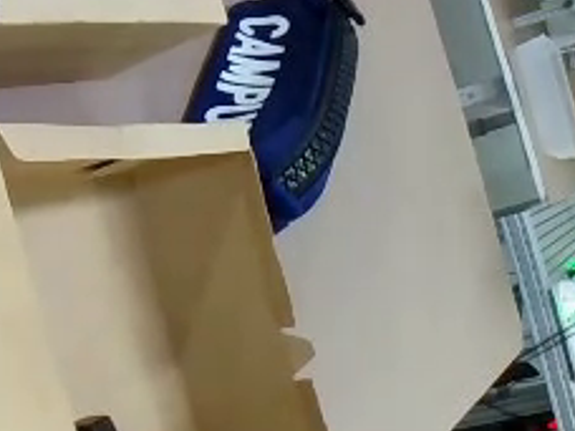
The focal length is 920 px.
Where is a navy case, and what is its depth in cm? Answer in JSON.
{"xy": [281, 91], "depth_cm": 61.4}
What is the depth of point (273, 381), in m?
0.488
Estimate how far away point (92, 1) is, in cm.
36.1
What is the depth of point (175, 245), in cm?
49.2
